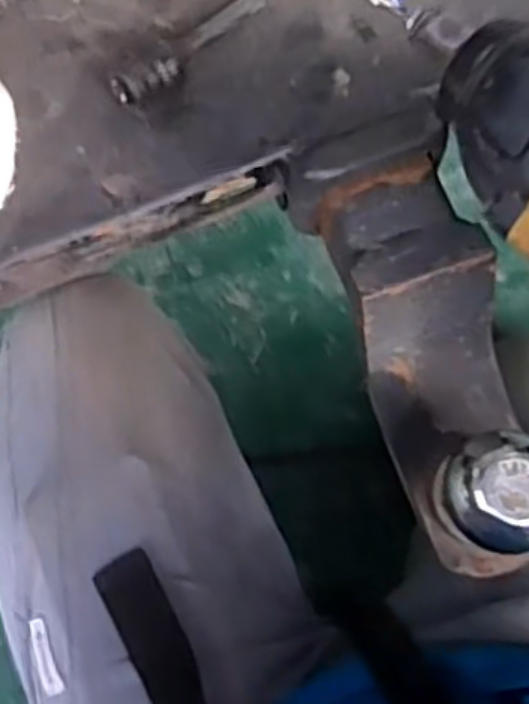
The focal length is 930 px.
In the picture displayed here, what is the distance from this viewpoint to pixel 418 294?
0.384 metres

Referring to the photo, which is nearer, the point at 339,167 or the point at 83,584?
the point at 339,167

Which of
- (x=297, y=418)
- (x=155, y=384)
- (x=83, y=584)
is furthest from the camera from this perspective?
(x=297, y=418)

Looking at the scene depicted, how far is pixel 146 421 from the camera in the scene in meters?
0.582

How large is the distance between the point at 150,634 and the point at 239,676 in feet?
0.171

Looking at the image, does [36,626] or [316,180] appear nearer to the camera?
[316,180]

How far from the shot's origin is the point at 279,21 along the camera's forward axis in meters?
0.401

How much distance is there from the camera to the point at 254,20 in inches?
15.76

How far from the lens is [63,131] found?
392mm

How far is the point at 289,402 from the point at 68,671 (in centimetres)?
41.2

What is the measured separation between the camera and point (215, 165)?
389 millimetres

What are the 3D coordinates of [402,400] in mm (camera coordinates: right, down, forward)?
(64, 22, 442)

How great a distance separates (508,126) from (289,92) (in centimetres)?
18.7

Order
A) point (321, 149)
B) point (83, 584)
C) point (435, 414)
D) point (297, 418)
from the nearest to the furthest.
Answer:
point (321, 149)
point (435, 414)
point (83, 584)
point (297, 418)

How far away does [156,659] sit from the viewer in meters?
0.518

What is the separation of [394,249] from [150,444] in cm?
24.7

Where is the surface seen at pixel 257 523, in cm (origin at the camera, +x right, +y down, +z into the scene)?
(-0.5, 11.0, 62.0)

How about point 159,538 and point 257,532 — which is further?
point 257,532

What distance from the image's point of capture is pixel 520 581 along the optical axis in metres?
0.591

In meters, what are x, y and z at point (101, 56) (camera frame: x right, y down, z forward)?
(-0.072, -0.130, 0.399)

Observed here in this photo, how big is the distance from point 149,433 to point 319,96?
0.262m

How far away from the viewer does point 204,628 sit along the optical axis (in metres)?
0.523

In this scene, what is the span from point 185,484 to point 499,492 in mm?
251
